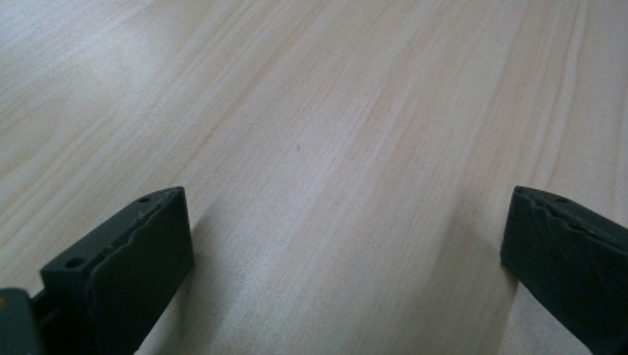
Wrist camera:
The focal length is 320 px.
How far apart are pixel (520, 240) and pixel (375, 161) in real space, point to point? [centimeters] Around 5.0 cm.
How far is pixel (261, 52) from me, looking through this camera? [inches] 5.3 in from the camera.
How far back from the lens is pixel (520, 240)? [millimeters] Close to 77 mm.
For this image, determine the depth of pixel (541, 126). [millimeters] 120 mm or so.
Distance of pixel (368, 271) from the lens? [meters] I'd estimate 0.096 m.
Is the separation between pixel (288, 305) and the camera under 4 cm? No
